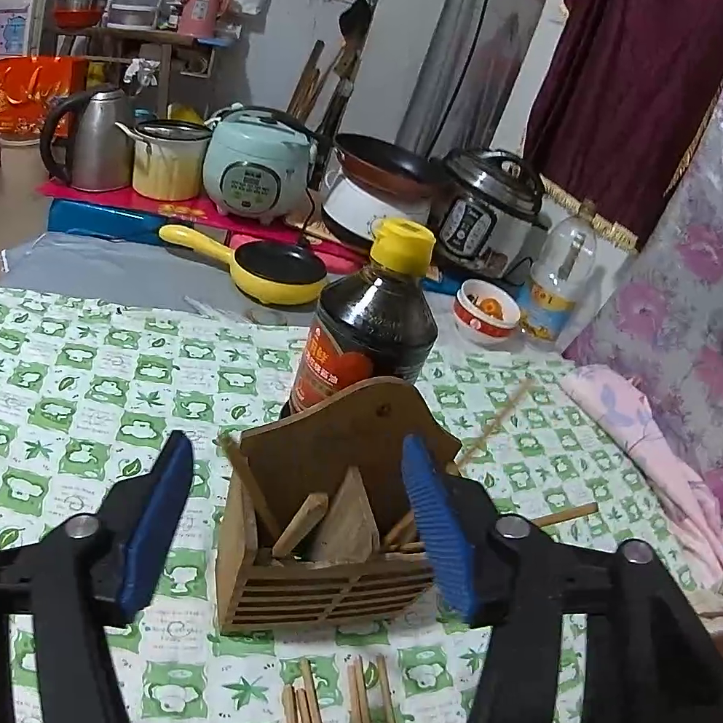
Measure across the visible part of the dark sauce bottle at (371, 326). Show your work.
Physical size ≈ 6.9 cm
Edges: (316, 309), (432, 346)
Size in the image = √((432 - 316)² + (346 - 309)²) = 122 px
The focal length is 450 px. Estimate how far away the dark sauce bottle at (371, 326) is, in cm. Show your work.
Distance from the camera = focal length × physical size / size in the image = 450 × 6.9 / 122 = 25.5 cm
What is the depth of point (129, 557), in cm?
6.9
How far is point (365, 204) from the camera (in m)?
0.836
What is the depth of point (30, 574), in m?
0.062
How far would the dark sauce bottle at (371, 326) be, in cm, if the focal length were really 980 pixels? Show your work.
Distance from the camera = focal length × physical size / size in the image = 980 × 6.9 / 122 = 55.4 cm
